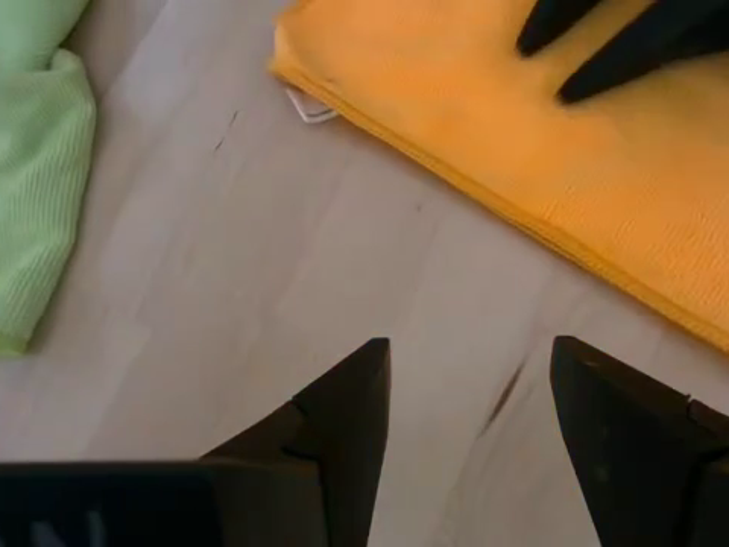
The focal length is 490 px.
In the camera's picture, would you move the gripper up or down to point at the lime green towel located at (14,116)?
Up.
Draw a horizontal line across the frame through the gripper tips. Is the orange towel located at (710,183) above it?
Yes.
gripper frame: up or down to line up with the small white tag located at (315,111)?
Up.
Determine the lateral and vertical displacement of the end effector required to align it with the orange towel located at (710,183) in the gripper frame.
Right 0.099 metres and up 0.026 metres.
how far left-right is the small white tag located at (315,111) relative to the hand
Left 0.060 metres.
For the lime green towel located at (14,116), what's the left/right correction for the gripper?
Left 0.199 metres.
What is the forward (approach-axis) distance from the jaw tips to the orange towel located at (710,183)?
About 0.090 metres.
